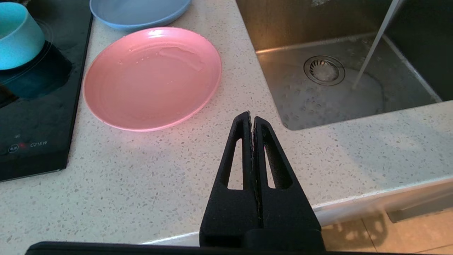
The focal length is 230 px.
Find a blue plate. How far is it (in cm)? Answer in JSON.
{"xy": [131, 15], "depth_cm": 45.0}
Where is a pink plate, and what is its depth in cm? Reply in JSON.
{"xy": [151, 80], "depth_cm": 36.6}
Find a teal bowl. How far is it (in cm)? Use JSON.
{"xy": [21, 32], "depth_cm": 35.9}
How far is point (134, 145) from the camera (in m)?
0.304
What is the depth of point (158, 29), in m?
0.396
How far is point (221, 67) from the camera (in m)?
0.334
